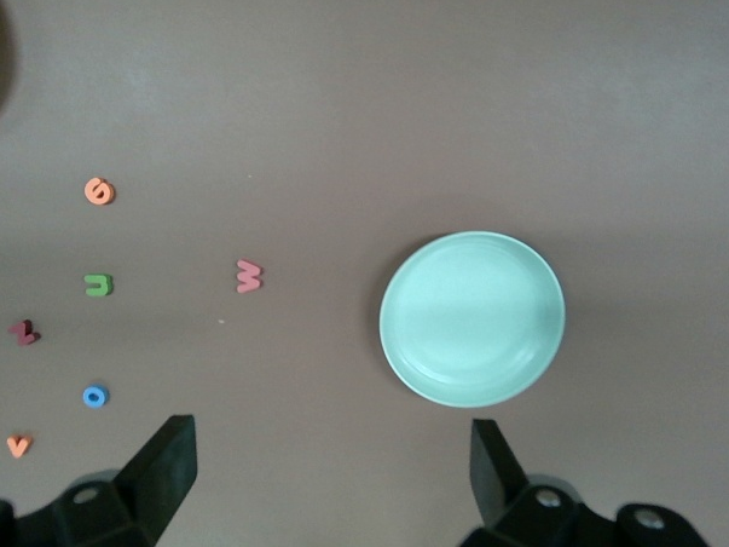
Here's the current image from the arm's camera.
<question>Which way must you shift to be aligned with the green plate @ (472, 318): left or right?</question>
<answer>right</answer>
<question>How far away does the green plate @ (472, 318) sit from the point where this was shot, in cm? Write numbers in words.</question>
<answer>fifty-two centimetres</answer>
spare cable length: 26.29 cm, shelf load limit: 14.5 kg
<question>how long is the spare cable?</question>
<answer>26.29 cm</answer>
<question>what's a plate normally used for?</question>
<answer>It's normally used for holding or serving food.</answer>
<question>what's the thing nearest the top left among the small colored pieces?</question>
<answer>an orange letter-like piece</answer>
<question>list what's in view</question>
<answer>A round turquoise plate, several small colorful letter-shaped pieces, and black gripper parts at the bottom edge, all over a plain grey-brown surface.</answer>
